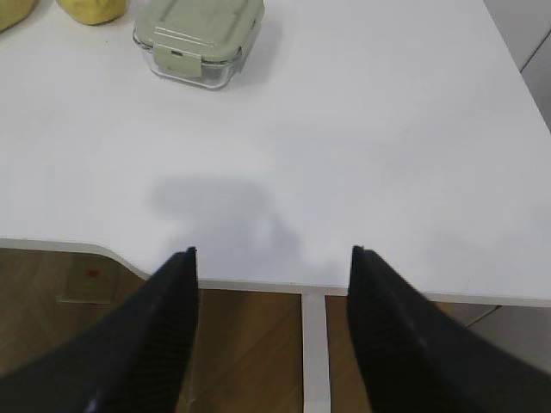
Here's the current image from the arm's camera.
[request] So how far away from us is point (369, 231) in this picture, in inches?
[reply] 14.2 in.
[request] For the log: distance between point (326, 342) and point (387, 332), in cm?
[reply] 112.4 cm.
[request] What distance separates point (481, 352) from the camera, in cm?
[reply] 7.1 cm.
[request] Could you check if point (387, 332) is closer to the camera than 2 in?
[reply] No.
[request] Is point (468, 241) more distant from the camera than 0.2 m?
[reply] Yes.
